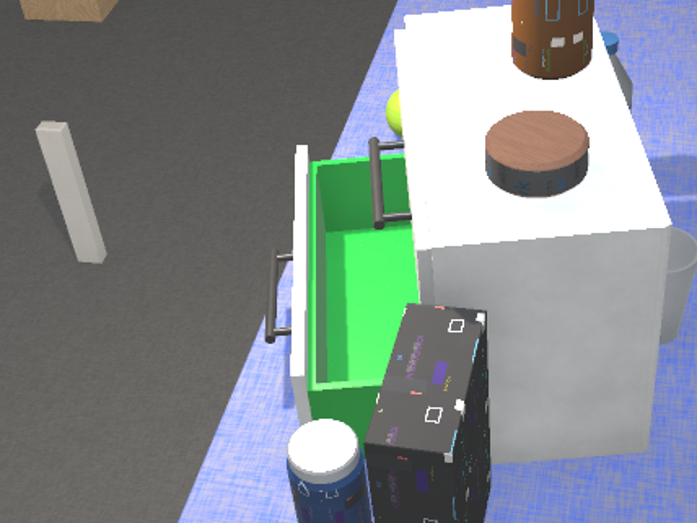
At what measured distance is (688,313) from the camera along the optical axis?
1.20 m

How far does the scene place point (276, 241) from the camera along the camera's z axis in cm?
272.9

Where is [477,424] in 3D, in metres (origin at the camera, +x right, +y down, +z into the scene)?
(0.104, 0.131, 0.928)

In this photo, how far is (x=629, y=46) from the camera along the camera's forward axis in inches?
63.41

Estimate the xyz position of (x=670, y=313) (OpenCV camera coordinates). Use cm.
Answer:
(31.7, 5.1, 113.9)

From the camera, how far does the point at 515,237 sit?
90.5cm

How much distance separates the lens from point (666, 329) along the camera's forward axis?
3.796 ft

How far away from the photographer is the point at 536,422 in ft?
3.41

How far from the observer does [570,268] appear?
3.025ft

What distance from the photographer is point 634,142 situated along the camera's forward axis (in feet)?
3.23

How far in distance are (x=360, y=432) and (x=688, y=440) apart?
0.30 meters

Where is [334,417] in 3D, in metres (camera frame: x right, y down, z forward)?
(-0.013, 0.142, 1.049)

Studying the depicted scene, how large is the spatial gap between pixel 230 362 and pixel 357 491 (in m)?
1.51

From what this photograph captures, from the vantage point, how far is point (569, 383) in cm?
100.9
